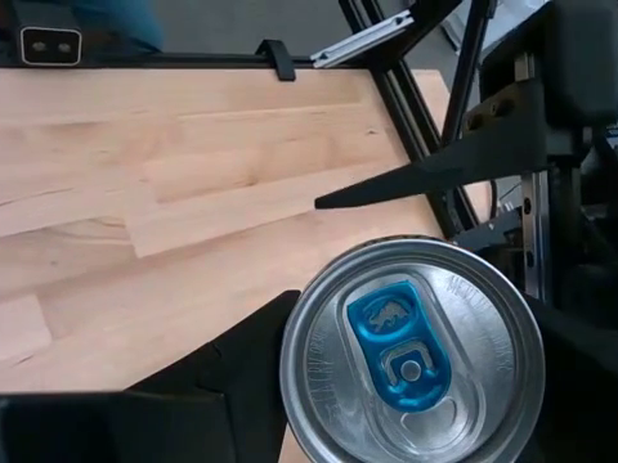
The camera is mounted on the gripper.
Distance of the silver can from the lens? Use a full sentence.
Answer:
The silver can has a depth from the camera of 79 mm.
